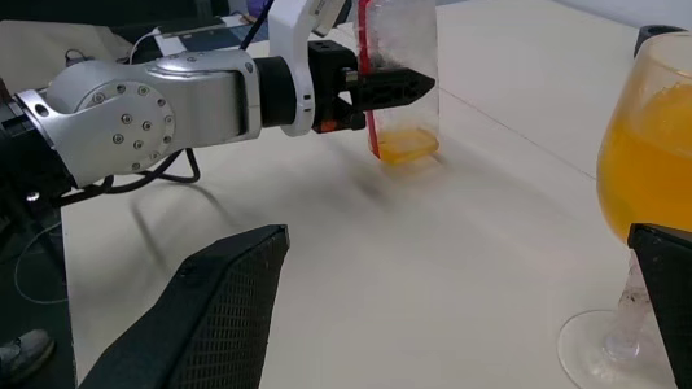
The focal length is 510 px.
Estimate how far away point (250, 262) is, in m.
0.082
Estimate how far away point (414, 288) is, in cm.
31.4
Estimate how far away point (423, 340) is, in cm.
28.0
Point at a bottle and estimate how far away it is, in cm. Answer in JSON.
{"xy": [395, 26], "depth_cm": 34.4}
